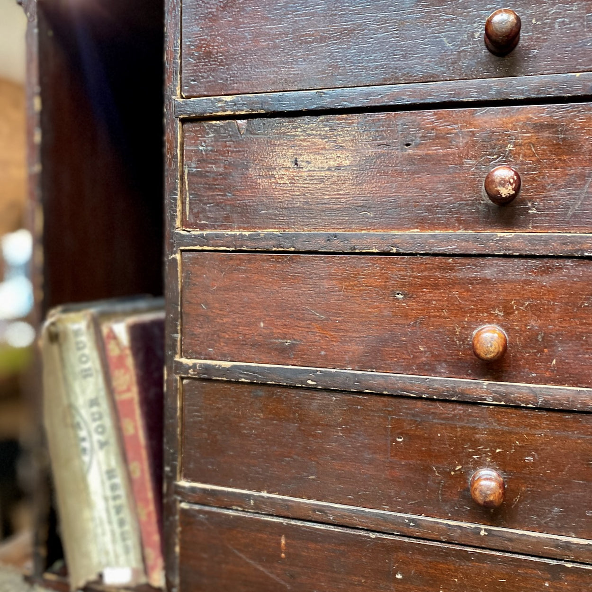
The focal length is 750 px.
<question>Tell me the distance from the viewpoint to the round wooden knob near [502, 31]. Report lengths in millimetres. Just the number.</question>
<answer>403</answer>
<question>Is the red book cover near [141, 420] more in the foreground than pixel [569, 489]?</question>
<answer>no</answer>
<question>Depth estimate for pixel [128, 122], please. Report lengths in millimetres. Just the number.</question>
<answer>612</answer>
<question>Could you estimate how far the book spine near [135, 444] is from the camera? Report lengths in millimetres. Just the number.</question>
<answer>529</answer>
<question>Find the distance between pixel [489, 1] and the camera. Report lengths in millimetres. Just the number.</question>
<answer>415</answer>
